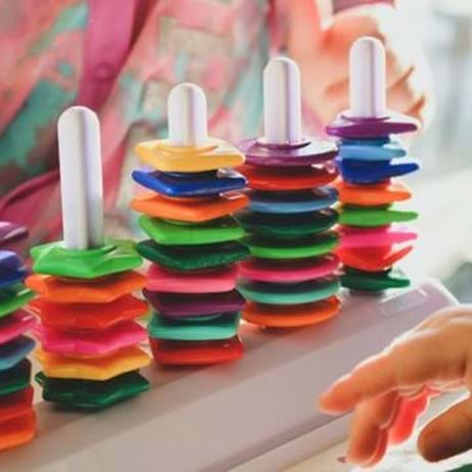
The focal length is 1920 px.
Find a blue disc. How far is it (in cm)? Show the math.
Pixel: (190, 183)
Endpoints: (133, 178), (245, 183)
Size in the image = sqrt((245 - 133)^2 + (183 - 178)^2) = 112 px
Physical size: about 3.8 cm
Distance from the camera = focal length * physical size / size in the image = 1920 * 3.8 / 112 = 65.1 cm
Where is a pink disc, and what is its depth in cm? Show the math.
Pixel: (91, 339)
Endpoints: (41, 342), (146, 336)
Size in the image = sqrt((146 - 41)^2 + (342 - 336)^2) = 105 px
Physical size: about 3.5 cm
Distance from the camera = focal length * physical size / size in the image = 1920 * 3.5 / 105 = 64.0 cm
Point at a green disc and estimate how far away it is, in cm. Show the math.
Pixel: (92, 390)
Endpoints: (43, 392), (148, 388)
Size in the image = sqrt((148 - 43)^2 + (392 - 388)^2) = 105 px
Physical size: about 3.5 cm
Distance from the camera = focal length * physical size / size in the image = 1920 * 3.5 / 105 = 64.0 cm
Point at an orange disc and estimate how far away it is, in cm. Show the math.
Pixel: (86, 287)
Endpoints: (27, 286), (145, 283)
Size in the image = sqrt((145 - 27)^2 + (286 - 283)^2) = 118 px
Physical size: about 3.9 cm
Distance from the camera = focal length * physical size / size in the image = 1920 * 3.9 / 118 = 63.5 cm
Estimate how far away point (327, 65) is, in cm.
86.0
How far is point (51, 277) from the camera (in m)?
0.635
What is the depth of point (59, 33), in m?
0.787
